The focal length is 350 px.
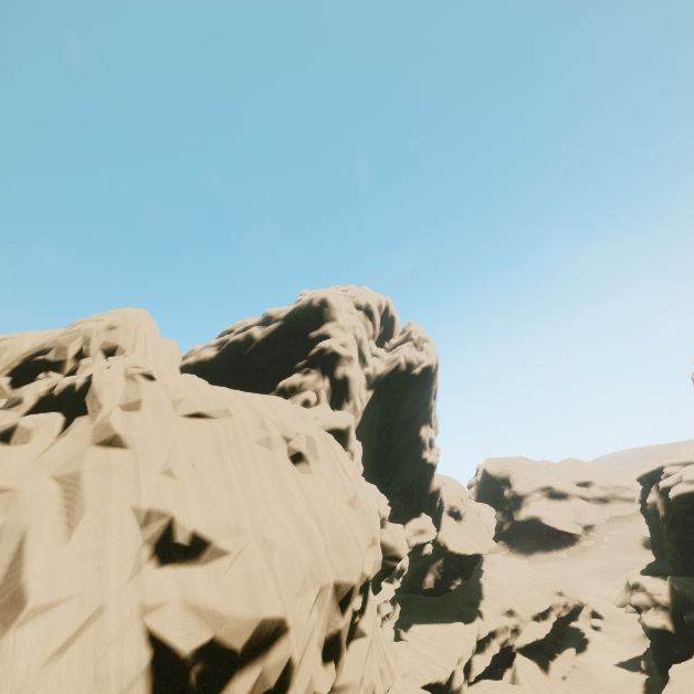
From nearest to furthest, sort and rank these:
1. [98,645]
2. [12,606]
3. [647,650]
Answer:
1. [12,606]
2. [98,645]
3. [647,650]

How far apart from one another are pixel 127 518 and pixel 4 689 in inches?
130

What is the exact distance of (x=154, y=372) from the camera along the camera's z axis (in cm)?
1414

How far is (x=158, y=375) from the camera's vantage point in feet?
46.3

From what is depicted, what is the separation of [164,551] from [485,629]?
43186 mm

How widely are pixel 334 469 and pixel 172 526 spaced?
23.6 ft

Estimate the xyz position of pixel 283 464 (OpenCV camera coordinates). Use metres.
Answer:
(-2.49, 4.63, 13.81)

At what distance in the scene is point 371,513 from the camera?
49.1ft

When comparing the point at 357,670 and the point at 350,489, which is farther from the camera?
the point at 350,489

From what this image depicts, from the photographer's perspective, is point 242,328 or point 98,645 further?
point 242,328

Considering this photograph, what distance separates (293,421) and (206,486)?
6231mm

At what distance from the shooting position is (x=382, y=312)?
146 ft

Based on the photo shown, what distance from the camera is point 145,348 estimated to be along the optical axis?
21933 millimetres

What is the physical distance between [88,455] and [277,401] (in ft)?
29.0

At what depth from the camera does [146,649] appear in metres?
7.82

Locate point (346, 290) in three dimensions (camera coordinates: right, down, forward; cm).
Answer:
(-8, -678, 4277)

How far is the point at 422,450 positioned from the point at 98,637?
39.5 meters

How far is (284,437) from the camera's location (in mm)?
14749

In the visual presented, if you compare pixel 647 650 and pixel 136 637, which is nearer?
pixel 136 637

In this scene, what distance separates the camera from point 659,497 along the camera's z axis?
3947 centimetres

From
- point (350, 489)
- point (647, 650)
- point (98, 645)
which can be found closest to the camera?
point (98, 645)

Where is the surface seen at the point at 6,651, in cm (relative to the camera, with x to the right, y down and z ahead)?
(-568, 509, 592)

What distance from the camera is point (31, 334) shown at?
23.6 metres
